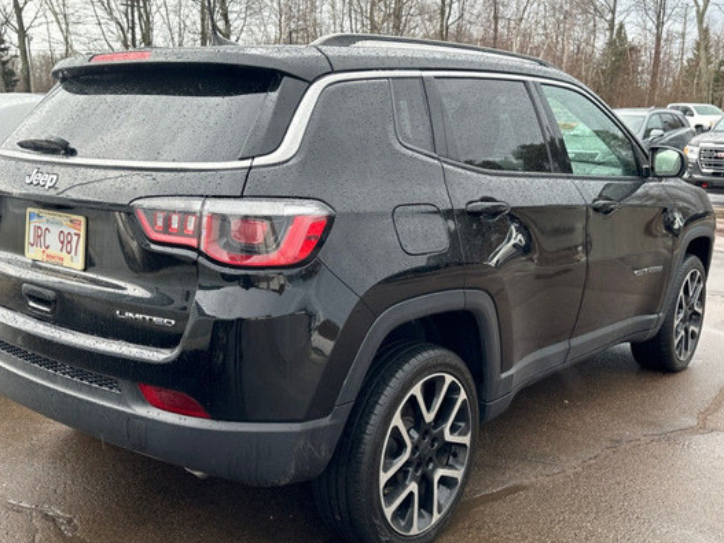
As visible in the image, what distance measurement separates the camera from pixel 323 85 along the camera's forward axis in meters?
2.50

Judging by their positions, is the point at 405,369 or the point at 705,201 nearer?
the point at 405,369

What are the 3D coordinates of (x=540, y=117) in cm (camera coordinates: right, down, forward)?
(82, -71, 354)

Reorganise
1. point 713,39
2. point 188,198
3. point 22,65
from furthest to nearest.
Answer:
point 713,39
point 22,65
point 188,198

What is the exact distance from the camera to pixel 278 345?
2232 mm

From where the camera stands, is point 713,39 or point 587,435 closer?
point 587,435

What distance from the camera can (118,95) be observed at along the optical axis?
269 cm

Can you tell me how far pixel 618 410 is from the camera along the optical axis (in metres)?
4.29

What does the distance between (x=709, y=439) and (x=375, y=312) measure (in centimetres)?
239

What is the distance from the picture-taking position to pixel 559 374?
16.0ft

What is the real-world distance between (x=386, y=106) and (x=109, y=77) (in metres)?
1.03

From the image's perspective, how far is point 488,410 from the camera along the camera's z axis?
3152 mm

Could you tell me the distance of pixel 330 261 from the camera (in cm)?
232

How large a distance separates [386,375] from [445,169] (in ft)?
2.63

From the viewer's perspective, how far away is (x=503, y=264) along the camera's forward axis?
304 centimetres

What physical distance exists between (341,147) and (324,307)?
1.77ft

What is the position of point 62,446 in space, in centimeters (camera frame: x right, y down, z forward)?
(-141, 82, 351)

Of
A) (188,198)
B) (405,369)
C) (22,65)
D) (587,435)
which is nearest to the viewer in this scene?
(188,198)

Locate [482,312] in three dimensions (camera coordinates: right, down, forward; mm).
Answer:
(469, 161, 2966)

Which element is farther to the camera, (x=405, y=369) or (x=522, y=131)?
(x=522, y=131)

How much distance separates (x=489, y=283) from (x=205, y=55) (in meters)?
1.35

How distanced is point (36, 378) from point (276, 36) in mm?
27632

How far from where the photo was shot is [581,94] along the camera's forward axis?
3970 millimetres
